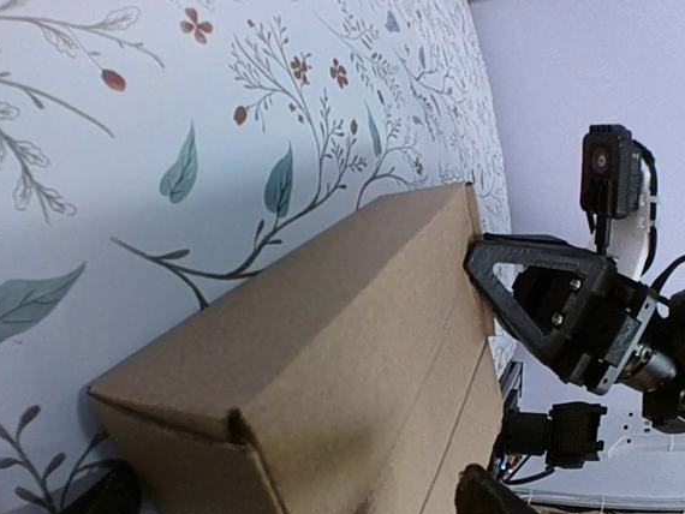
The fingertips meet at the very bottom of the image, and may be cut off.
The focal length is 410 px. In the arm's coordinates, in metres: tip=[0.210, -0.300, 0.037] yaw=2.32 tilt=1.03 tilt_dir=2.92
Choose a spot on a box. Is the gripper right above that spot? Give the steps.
Box: pixel (298, 426)
Going straight down, the gripper lands at: (297, 494)
Gap right in the picture ≈ -0.016 m
Gap up in the picture ≈ 0.023 m
Picture right, in the arm's axes = (cos(yaw), sin(yaw)) = (cos(2.32), sin(2.32)) = (-0.681, 0.732)
Picture up, in the arm's axes = (-sin(yaw), cos(yaw)) = (-0.732, -0.681)
Move = gap right × picture right + gap up × picture up = -0.016 × (-0.681, 0.732) + 0.023 × (-0.732, -0.681) = (-0.006, -0.027) m
Goal = tip + move = (0.210, -0.300) + (-0.006, -0.027) = (0.204, -0.327) m
Length of the move = √((-0.006)² + (-0.027)²) = 0.028 m
Lined up (within 0.02 m)? 0.028 ≥ 0.02, so no
